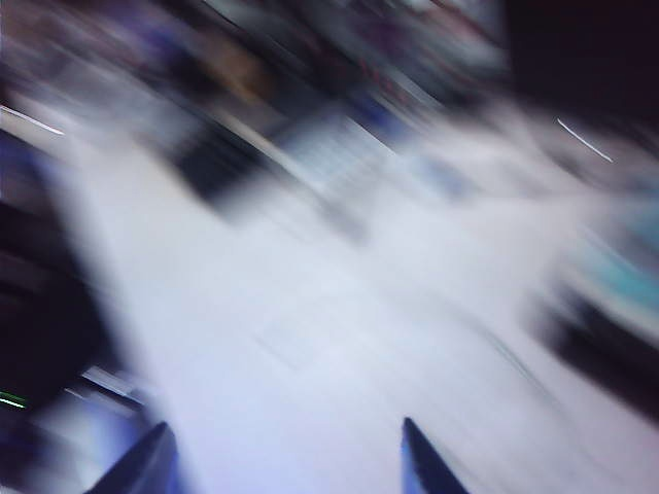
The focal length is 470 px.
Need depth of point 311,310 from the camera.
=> approx. 53.0 cm
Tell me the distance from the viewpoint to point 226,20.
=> approx. 108.8 cm
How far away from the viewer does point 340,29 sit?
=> approx. 82.8 cm
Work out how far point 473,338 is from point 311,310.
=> approx. 18.1 cm
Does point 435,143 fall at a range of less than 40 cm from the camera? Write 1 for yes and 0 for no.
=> 0
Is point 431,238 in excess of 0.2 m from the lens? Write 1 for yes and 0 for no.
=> 1
